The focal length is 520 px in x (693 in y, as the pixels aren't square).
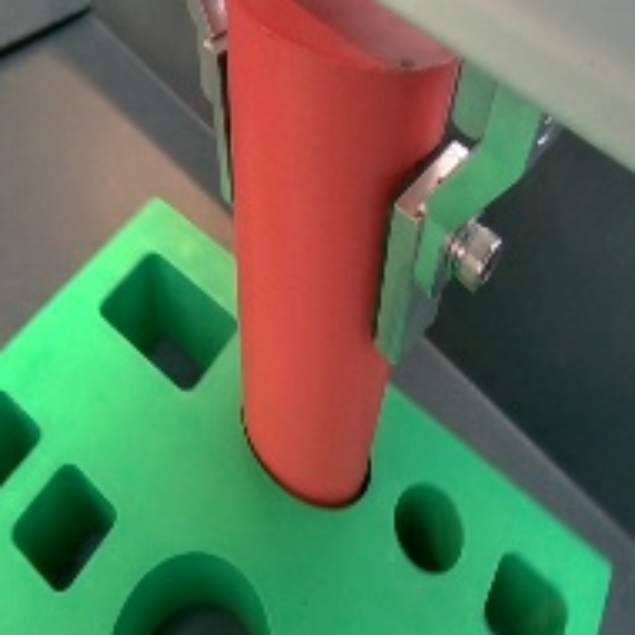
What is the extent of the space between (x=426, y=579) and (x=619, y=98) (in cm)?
14.8

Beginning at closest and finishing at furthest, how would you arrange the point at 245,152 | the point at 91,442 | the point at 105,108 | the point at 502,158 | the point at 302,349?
1. the point at 502,158
2. the point at 245,152
3. the point at 302,349
4. the point at 91,442
5. the point at 105,108

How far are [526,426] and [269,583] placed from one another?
162 mm

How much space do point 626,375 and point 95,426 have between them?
23.0 centimetres

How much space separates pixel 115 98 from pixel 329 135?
29.4 centimetres

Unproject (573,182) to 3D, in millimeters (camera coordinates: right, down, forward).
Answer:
(111, -44, 232)

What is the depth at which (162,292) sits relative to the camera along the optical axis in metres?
0.251

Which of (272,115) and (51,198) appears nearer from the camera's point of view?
(272,115)

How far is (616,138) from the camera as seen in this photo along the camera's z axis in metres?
0.069

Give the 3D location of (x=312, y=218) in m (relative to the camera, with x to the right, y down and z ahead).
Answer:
(-0.001, -0.018, 0.128)

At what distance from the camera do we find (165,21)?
34.7 centimetres

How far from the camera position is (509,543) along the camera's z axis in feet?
0.637

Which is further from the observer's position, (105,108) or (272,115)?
(105,108)

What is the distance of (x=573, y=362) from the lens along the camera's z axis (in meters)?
0.252

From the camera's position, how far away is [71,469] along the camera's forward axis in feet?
0.618

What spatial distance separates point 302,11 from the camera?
0.114 m

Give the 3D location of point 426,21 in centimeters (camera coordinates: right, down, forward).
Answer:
(1.6, -3.3, 7.9)

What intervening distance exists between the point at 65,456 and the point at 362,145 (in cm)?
14.1

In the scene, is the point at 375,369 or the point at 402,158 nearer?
the point at 402,158

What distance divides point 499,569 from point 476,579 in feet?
0.064

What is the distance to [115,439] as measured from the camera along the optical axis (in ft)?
0.631

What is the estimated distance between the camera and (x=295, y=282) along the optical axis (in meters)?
0.140

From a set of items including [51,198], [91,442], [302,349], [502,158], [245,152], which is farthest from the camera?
[51,198]
